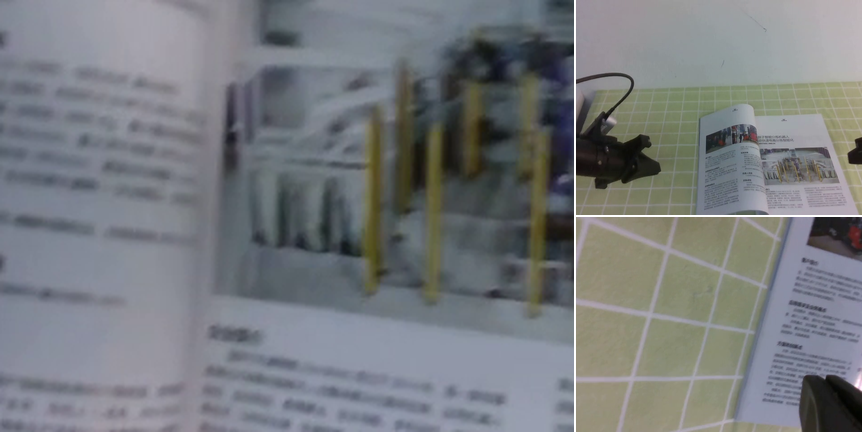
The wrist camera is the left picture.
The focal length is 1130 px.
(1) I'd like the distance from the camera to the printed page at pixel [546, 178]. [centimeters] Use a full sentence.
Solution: Judging by eye, the printed page at pixel [546, 178] is 26.7 centimeters from the camera.
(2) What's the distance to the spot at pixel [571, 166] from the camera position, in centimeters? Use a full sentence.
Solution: The spot at pixel [571, 166] has a depth from the camera of 26.4 centimeters.
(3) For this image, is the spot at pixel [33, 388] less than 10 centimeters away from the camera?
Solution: no
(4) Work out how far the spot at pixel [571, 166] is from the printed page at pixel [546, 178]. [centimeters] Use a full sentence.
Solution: A straight line from the spot at pixel [571, 166] to the printed page at pixel [546, 178] would be 0.6 centimeters long.
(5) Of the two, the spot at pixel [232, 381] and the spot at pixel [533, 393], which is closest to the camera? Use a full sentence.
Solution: Comparing the spot at pixel [232, 381] and the spot at pixel [533, 393], the smaller distance from the camera belongs to the spot at pixel [533, 393].
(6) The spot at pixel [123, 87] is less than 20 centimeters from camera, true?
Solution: no
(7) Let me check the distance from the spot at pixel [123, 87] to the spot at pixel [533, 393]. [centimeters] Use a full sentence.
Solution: The 3D distance between the spot at pixel [123, 87] and the spot at pixel [533, 393] comes to 12.6 centimeters.
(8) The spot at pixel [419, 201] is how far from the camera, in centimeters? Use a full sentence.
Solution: Seen from the camera, the spot at pixel [419, 201] lies at a depth of 28.2 centimeters.
